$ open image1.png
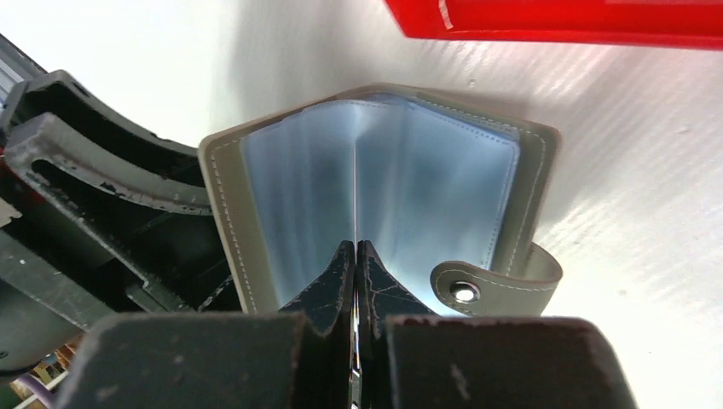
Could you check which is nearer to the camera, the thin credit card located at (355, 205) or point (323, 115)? Point (323, 115).
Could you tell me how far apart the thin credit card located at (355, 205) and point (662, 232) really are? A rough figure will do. 114 millimetres.
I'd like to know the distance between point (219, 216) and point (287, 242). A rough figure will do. 37 millimetres.
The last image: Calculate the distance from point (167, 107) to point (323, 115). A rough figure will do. 161 millimetres.
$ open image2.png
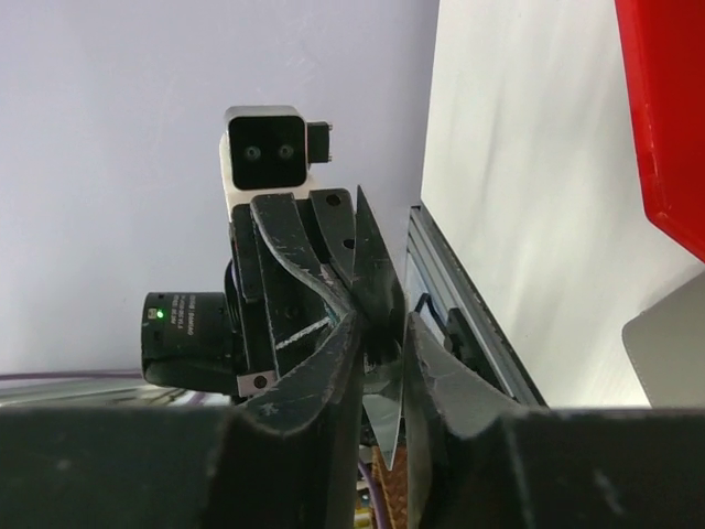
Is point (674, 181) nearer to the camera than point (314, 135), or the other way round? Point (674, 181).
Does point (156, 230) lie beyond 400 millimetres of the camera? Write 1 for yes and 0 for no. 1
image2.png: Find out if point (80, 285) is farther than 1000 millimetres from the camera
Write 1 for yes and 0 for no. 0
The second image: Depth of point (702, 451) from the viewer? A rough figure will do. 30 millimetres.
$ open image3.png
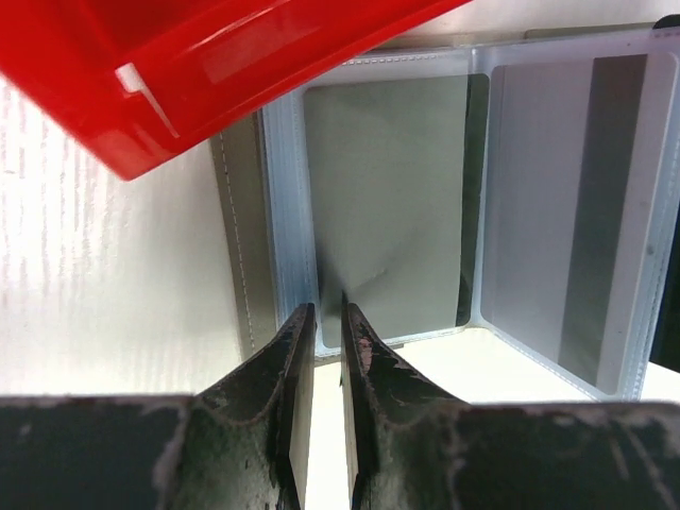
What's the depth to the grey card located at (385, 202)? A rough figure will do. 140 millimetres.
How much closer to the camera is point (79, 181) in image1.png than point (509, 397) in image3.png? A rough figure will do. 97 millimetres.
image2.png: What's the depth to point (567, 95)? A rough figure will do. 304 millimetres.
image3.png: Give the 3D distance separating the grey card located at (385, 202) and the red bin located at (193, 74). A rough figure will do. 70 millimetres.
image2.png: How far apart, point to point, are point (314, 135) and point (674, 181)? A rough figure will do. 184 millimetres.
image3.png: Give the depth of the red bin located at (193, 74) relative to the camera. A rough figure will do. 86 millimetres.
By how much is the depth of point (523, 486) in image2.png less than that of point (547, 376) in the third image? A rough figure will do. 176 millimetres.
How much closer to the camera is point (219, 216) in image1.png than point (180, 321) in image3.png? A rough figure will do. 23 millimetres.
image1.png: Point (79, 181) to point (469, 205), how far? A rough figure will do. 131 millimetres.
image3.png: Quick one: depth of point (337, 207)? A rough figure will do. 135 millimetres.
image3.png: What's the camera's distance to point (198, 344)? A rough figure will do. 146 millimetres.
